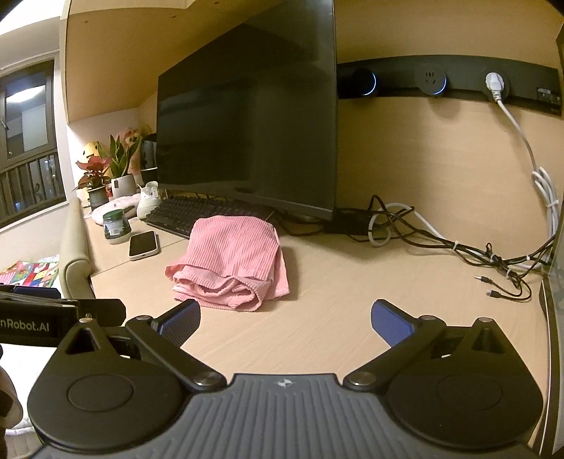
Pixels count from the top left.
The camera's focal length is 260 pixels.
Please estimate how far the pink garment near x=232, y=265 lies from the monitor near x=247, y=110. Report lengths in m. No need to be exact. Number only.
0.31

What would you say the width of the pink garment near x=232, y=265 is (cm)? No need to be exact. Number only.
17

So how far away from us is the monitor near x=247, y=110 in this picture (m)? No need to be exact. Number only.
0.47

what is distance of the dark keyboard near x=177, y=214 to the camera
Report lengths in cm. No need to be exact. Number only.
68

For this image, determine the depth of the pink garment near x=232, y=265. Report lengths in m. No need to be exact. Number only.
0.40

